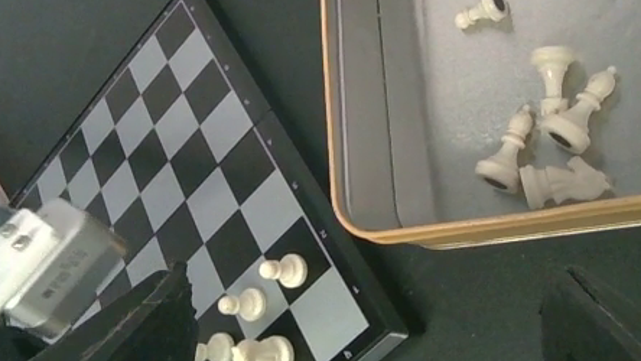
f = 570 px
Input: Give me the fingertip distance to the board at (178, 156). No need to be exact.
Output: 28 centimetres
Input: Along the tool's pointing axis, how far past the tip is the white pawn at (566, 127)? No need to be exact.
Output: 12 centimetres
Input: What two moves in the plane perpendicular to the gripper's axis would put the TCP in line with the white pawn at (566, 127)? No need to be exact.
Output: 8 centimetres to the right, 3 centimetres down
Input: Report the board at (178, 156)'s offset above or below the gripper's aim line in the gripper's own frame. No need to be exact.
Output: 11 centimetres down
